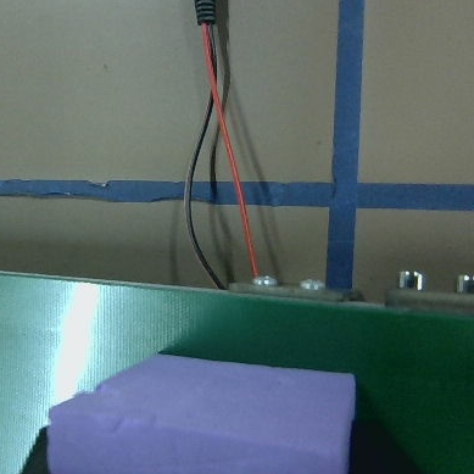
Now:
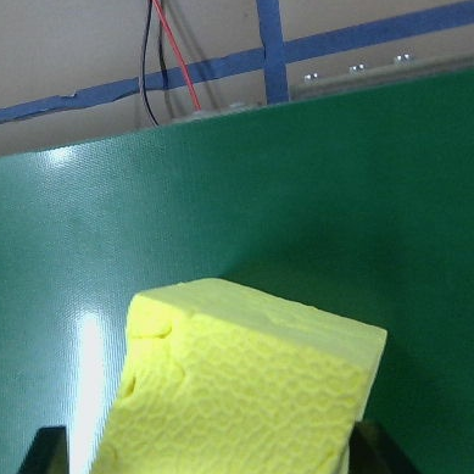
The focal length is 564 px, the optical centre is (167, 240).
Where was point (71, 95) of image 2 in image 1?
[101, 184]
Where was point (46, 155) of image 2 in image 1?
[70, 285]
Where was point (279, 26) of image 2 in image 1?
[355, 163]
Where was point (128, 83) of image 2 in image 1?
[170, 186]
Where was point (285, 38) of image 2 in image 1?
[360, 179]
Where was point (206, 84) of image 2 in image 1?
[260, 208]
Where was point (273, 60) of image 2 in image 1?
[342, 200]
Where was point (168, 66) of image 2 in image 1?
[219, 178]
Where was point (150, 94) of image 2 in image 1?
[194, 206]
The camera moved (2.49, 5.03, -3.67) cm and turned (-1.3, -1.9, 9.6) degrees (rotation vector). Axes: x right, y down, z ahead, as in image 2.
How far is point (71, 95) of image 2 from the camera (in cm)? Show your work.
In image 1: (101, 184)
Lens distortion: small
Corrected for the turn = (101, 184) rotated by (1.3, 1.9, -9.6) degrees = (110, 182)
Shift in y = 182 - 95 = 87 px
Pixels from centre = 182 - 240 = -58 px
Depth = (focal length × move down - pixels from centre × move ahead) / shift = (564 × 5.03 - (-58) × (-3.67)) / 87 = (2836.92 - 212.86) / 87 = 2624.06 / 87 = 30.2 cm
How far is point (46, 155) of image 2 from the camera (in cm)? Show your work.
In image 1: (70, 285)
Lens distortion: small
Corrected for the turn = (70, 285) rotated by (1.3, 1.9, -9.6) degrees = (97, 286)
Shift in y = 286 - 155 = 131 px
Pixels from centre = 286 - 240 = 46 px
Depth = (focal length × move down - pixels from centre × move ahead) / shift = (564 × 5.03 - 46 × (-3.67)) / 131 = (2836.92 - (-168.82)) / 131 = 3005.74 / 131 = 22.9 cm
